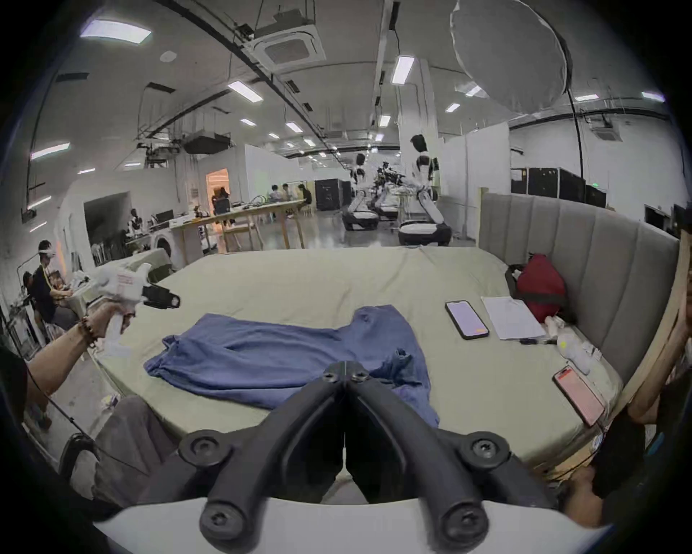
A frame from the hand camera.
What's the distance from my viewpoint to pixel (x=410, y=321)?
1.7 feet.
Pixel (x=372, y=176) — depth?
12.1 feet.
Camera distance of pixel (x=422, y=200)?
7.9 feet.
How much distance separates the camera from pixel (x=365, y=164)?
11.8 feet.
What depth does the camera see pixel (x=478, y=418) at?
0.8 feet.
Let me know whether pixel (x=451, y=177) is farther from the camera than 4.7 feet. (Y/N)
Y.
What's the camera depth reading for pixel (x=180, y=170)?
17.1 feet.
